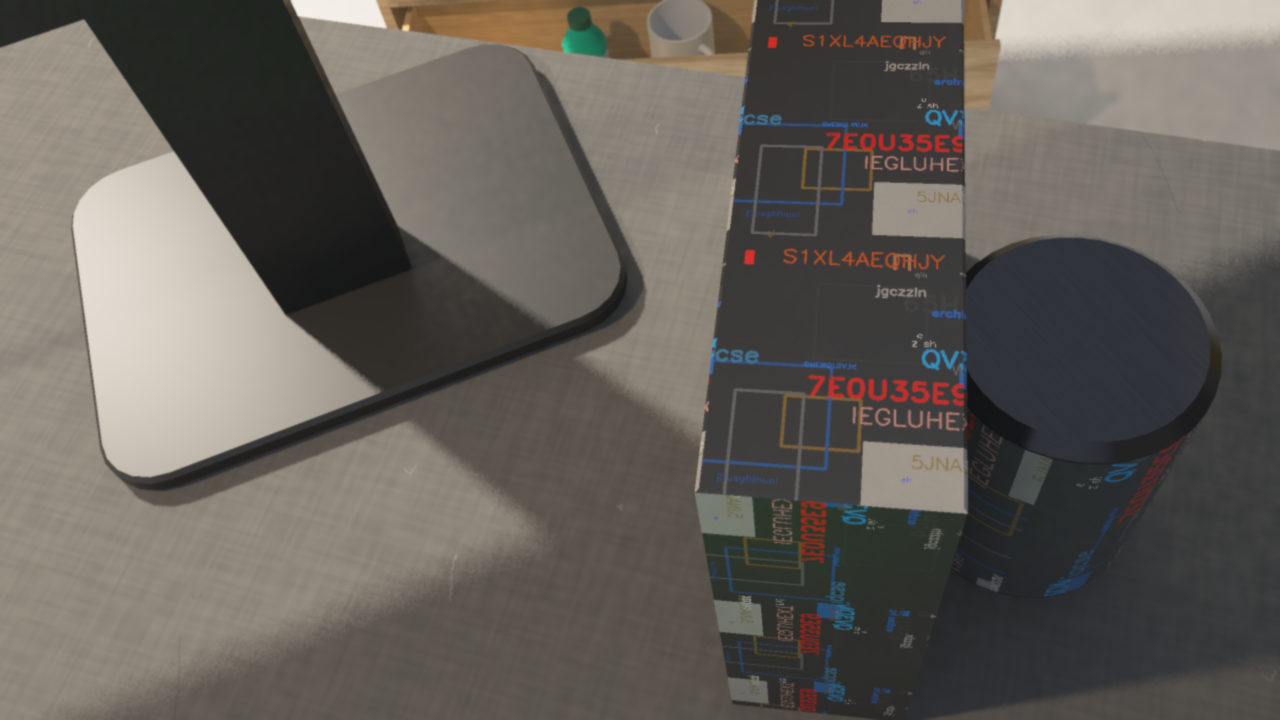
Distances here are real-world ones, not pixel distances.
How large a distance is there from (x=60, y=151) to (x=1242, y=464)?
0.528m

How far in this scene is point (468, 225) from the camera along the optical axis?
0.492 m

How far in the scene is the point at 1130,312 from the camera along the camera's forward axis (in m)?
0.320

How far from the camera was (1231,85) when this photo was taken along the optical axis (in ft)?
5.579

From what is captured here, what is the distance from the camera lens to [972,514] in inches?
14.00

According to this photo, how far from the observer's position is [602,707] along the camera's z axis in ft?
1.281

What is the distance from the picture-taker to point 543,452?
44.3 centimetres

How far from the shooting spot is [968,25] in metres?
1.517

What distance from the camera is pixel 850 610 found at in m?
0.292

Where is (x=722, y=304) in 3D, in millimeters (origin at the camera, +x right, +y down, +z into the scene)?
(19, -13, 266)

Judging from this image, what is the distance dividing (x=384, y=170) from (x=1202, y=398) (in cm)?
34.6

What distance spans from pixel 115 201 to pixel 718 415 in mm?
379

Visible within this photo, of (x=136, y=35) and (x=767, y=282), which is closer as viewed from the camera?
(x=767, y=282)

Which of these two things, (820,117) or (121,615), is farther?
(121,615)

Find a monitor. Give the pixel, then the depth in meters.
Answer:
(314, 233), 0.447 meters

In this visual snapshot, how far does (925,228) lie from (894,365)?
0.125ft

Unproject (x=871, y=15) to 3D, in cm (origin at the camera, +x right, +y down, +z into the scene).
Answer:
(6.1, -9.1, 30.8)

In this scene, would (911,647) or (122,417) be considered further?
(122,417)
